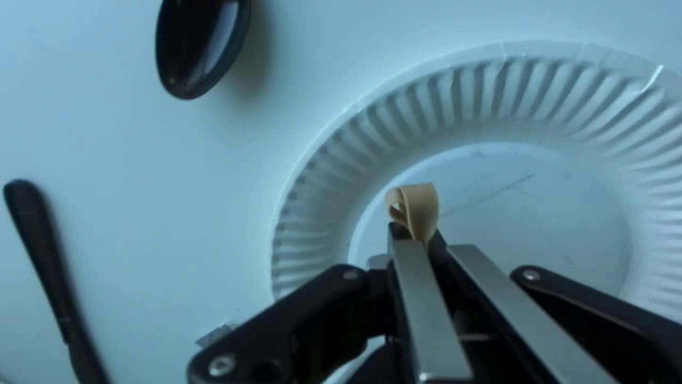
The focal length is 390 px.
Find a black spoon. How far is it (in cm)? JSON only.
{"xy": [202, 25], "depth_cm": 15.9}
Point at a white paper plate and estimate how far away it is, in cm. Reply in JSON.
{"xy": [531, 123], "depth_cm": 16.9}
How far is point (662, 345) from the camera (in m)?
0.09
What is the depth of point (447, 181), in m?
0.19
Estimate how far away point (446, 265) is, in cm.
13.9
